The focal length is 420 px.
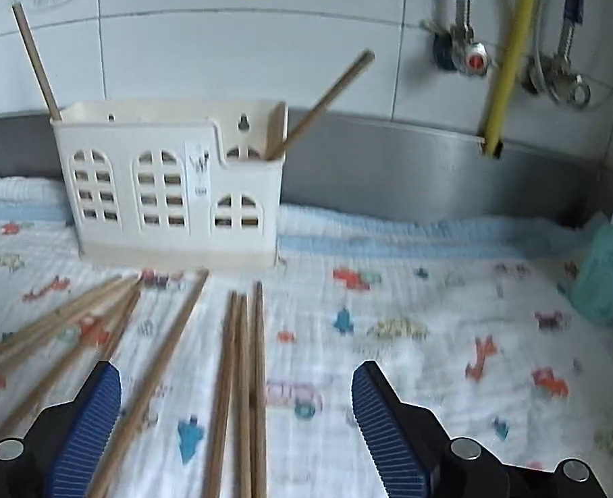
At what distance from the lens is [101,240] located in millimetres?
346

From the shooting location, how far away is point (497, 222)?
48.1 centimetres

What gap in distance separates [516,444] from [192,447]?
218 mm

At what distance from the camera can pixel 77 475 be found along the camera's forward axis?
6.8cm

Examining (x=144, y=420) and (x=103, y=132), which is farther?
(x=103, y=132)

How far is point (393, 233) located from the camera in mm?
462

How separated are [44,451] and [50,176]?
0.483 metres

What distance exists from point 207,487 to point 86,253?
257 millimetres

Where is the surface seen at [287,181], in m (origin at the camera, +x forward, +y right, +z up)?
(0.459, -0.020, 0.075)

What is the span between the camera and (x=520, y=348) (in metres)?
0.319

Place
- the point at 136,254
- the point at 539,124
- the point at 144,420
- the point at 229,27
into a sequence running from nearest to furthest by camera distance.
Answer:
the point at 144,420 < the point at 136,254 < the point at 229,27 < the point at 539,124

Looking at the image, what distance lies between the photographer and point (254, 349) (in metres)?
0.293

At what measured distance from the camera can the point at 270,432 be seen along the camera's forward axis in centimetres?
24.0

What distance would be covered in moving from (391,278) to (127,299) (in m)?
0.237

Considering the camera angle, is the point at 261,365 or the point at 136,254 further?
the point at 136,254

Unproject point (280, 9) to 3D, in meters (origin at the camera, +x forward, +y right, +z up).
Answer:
(0.380, -0.017, 0.248)

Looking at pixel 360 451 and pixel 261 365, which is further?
pixel 261 365

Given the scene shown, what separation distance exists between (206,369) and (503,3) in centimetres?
47.2

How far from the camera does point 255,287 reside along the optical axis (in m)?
0.353

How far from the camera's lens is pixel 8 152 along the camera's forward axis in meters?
0.420

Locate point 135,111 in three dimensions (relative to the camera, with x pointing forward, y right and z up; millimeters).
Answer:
(336, -149, 126)

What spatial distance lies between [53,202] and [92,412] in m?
0.436

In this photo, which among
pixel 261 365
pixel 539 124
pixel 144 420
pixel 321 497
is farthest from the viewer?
pixel 539 124
